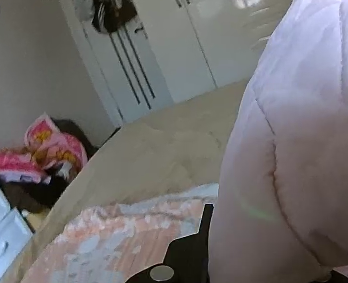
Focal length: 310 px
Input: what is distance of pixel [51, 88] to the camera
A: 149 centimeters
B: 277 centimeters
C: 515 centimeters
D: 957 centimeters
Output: B
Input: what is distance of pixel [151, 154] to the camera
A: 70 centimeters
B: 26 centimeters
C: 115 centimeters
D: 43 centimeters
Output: C
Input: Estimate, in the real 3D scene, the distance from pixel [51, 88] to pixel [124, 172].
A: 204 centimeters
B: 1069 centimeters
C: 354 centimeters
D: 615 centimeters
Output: A
